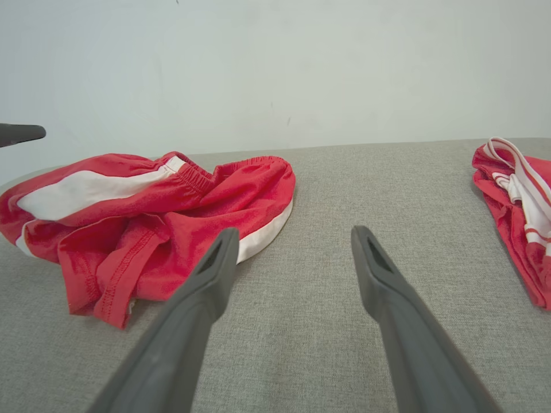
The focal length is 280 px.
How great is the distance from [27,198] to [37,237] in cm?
3.2

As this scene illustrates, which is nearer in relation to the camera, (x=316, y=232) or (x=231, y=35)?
(x=316, y=232)

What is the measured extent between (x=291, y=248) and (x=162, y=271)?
104mm

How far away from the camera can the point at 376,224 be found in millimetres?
246

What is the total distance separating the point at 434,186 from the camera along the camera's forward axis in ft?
0.933

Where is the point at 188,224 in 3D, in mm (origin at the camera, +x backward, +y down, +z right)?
(-237, 15, -71)

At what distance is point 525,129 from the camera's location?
0.529 m

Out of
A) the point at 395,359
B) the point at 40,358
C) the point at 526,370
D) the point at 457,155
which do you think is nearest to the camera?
the point at 395,359

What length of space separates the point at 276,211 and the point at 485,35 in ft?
1.763

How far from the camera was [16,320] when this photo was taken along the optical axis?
0.766 feet

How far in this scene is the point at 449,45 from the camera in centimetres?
49.6

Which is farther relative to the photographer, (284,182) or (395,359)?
(284,182)

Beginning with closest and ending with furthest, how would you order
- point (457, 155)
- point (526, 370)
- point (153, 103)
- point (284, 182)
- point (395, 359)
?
point (395, 359)
point (526, 370)
point (284, 182)
point (457, 155)
point (153, 103)

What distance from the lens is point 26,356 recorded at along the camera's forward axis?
20.6 cm

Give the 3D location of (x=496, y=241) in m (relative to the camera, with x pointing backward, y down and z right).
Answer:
(-0.205, 0.028, 0.180)

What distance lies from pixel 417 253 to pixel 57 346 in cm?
28.2

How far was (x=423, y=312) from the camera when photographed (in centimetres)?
6.7

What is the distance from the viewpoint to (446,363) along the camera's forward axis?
5.4 cm

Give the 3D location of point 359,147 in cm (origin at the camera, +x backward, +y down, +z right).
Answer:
(-43.2, -9.4, 13.1)

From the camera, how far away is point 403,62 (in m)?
0.527

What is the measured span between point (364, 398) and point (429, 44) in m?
0.597

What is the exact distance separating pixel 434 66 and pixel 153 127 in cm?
63.2

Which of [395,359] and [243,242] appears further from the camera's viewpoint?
[243,242]
